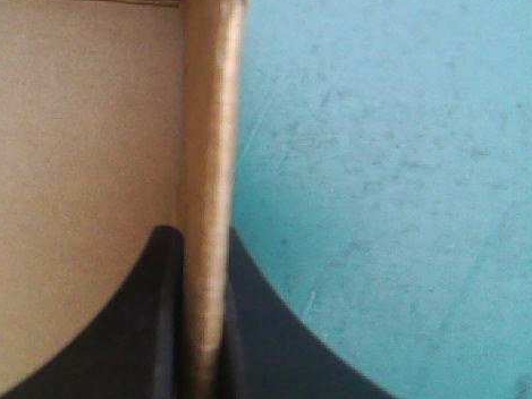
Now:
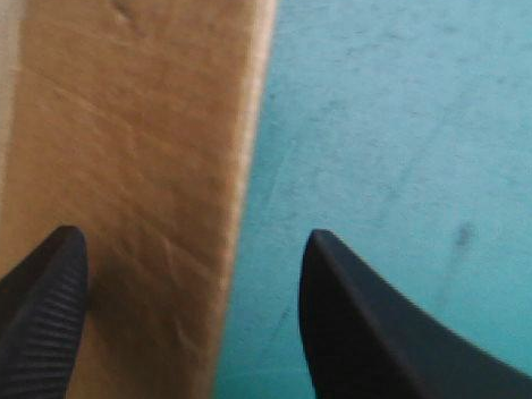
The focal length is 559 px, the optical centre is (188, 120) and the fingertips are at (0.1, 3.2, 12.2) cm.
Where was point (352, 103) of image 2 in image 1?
[375, 243]
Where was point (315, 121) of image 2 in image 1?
[336, 267]
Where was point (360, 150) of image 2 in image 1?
[390, 297]
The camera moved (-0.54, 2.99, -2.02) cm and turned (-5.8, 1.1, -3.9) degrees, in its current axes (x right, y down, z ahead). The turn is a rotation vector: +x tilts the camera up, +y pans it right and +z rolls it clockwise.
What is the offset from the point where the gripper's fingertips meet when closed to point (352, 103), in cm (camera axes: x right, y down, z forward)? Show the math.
Same point in image 1: (375, 243)
Lens distortion: small
Without the rotation = (375, 243) rotated by (5.8, -1.1, 3.9) degrees = (353, 196)
Shift in y = 196 - 103 = 93 px
Pixels from centre = 196 - 120 = 76 px
Depth = (focal length * move down - pixels from centre * move ahead) / shift = (559 * 2.99 - 76 * (-2.02)) / 93 = (1671.41 - (-153.52)) / 93 = 1824.93 / 93 = 19.6 cm
Right of the camera = (x - centre x) * depth / focal length = (352 - 188) * 19.6 / 559 = 5.8 cm
Down from the camera = (y - centre y) * depth / focal length = (103 - 120) * 19.6 / 559 = -0.6 cm
Offset = (right, down, depth) - fingertips = (5.8, -0.6, 19.6) - (0.1, 3.2, 12.2) = (5.7, -3.8, 7.4) cm
Would the fingertips close on that exact spot? no
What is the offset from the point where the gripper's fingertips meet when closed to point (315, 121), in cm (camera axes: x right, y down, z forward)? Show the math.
Same point in image 1: (336, 267)
Lens distortion: small
Without the rotation = (336, 267) rotated by (5.8, -1.1, 3.9) degrees = (313, 216)
Shift in y = 216 - 121 = 95 px
Pixels from centre = 216 - 120 = 96 px
Depth = (focal length * move down - pixels from centre * move ahead) / shift = (559 * 2.99 - 96 * (-2.02)) / 95 = (1671.41 - (-193.92)) / 95 = 1865.33 / 95 = 19.6 cm
Right of the camera = (x - centre x) * depth / focal length = (315 - 188) * 19.6 / 559 = 4.5 cm
Down from the camera = (y - centre y) * depth / focal length = (121 - 120) * 19.6 / 559 = 0.0 cm
Offset = (right, down, depth) - fingertips = (4.5, 0.0, 19.6) - (0.1, 3.2, 12.2) = (4.4, -3.2, 7.4) cm
Would the fingertips close on that exact spot? no
